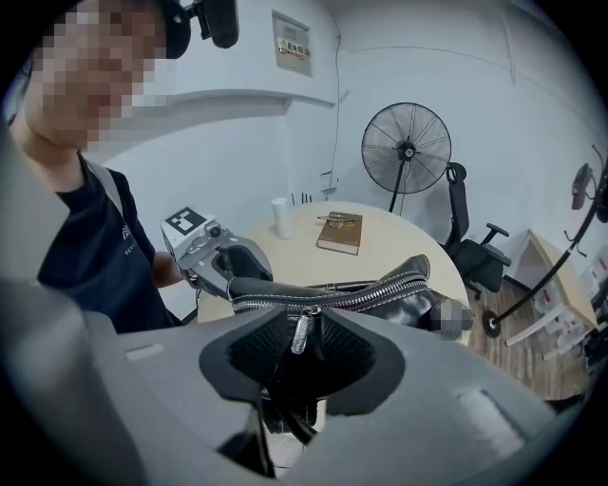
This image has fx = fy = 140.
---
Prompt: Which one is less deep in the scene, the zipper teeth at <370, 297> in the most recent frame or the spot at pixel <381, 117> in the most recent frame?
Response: It's the zipper teeth at <370, 297> in the most recent frame.

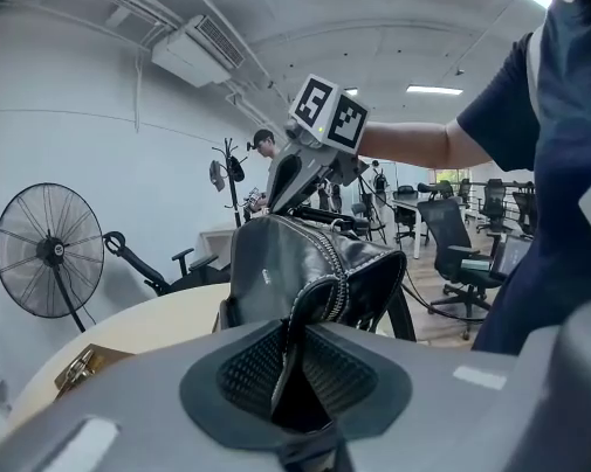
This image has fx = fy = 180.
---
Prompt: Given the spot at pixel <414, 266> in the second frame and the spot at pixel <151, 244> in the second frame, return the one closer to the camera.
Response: That would be the spot at pixel <151, 244> in the second frame.

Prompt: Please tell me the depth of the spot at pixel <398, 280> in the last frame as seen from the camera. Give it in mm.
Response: 123 mm, roughly.

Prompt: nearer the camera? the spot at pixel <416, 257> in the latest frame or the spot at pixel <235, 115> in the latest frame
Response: The spot at pixel <416, 257> in the latest frame is closest.

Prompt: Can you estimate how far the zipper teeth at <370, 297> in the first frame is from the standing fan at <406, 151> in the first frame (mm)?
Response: My estimate is 1309 mm.

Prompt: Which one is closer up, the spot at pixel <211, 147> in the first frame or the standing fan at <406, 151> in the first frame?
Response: The spot at pixel <211, 147> in the first frame is nearer the lens.

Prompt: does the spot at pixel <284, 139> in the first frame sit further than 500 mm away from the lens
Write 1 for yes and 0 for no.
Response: 1

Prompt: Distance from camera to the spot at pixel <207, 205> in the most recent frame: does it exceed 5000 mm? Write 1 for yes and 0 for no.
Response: 0

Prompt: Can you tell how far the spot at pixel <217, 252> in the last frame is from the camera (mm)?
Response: Approximately 2484 mm.

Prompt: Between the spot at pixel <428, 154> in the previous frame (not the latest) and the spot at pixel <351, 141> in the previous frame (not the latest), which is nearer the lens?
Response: The nearer one is the spot at pixel <428, 154> in the previous frame (not the latest).

